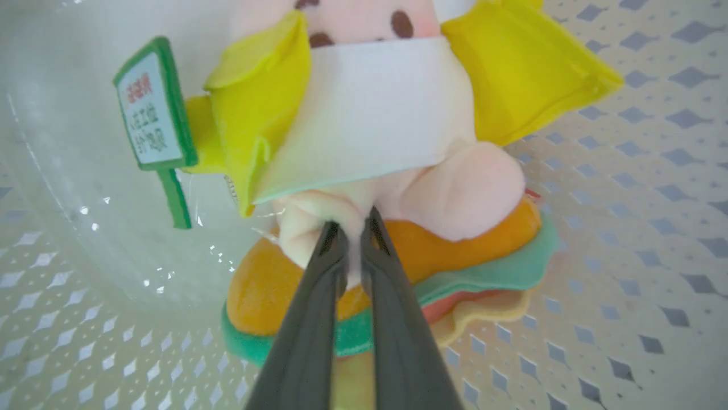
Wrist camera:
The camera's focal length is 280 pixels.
**Question:** How far does the camera sit from pixel <149, 222> in cm?
**Answer:** approximately 15.9cm

**Question:** Along the camera's viewing axis, how much farther is pixel <231, 226> than pixel <633, 308> in cm?
**Answer:** approximately 7.4cm

**Question:** the depth at pixel <108, 266> in cm?
**Answer:** approximately 16.0cm

**Question:** Between pixel <633, 308> and pixel <149, 222>, what's the distance in cm?
**Answer:** approximately 22.7cm

**Question:** Pixel <567, 233> and pixel <197, 368>: which of them is farther from the lens?
**Answer:** pixel <197, 368>

**Question:** From this vantage point, how far off is pixel <83, 93> in cm?
**Answer:** approximately 13.3cm

**Question:** How far does pixel <197, 368> sit from pixel <83, 93> in cm?
**Answer:** approximately 15.0cm

